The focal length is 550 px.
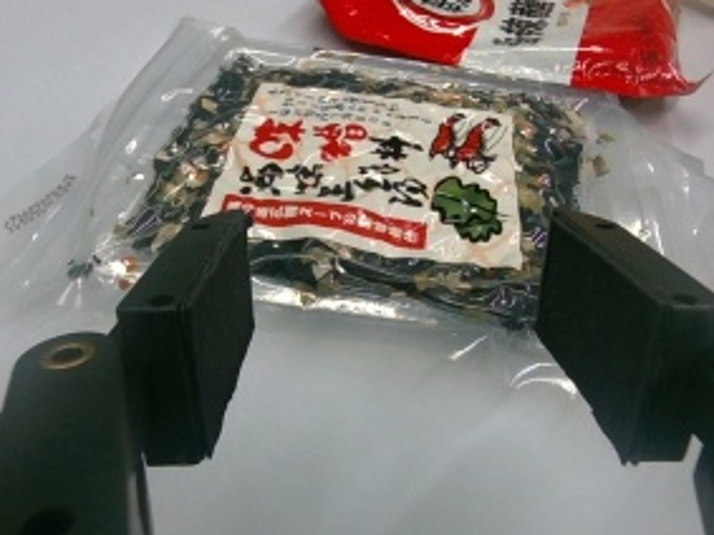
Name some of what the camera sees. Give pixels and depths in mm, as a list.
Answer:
- red packet [510,16]: 332 mm

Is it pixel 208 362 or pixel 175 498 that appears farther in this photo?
pixel 175 498

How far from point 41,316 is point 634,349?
0.601ft

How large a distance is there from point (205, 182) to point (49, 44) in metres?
0.164

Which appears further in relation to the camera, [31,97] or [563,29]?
[563,29]

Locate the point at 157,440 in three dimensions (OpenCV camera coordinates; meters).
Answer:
(-0.029, 0.026, 0.080)

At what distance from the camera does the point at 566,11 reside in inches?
13.05

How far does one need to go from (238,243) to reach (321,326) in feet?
0.301

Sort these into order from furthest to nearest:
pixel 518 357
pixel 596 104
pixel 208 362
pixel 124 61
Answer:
pixel 124 61, pixel 596 104, pixel 518 357, pixel 208 362

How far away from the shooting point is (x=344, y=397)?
0.175 metres

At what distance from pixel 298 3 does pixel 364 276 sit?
0.759 ft

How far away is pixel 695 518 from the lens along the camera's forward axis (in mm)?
156

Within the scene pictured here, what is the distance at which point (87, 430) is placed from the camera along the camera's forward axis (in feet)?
0.197

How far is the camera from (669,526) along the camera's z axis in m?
0.155

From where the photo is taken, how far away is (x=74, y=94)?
0.272 meters

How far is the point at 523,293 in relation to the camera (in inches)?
7.19

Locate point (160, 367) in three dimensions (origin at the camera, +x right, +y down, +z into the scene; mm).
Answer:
(-28, 14, 77)

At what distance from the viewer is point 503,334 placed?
0.174m
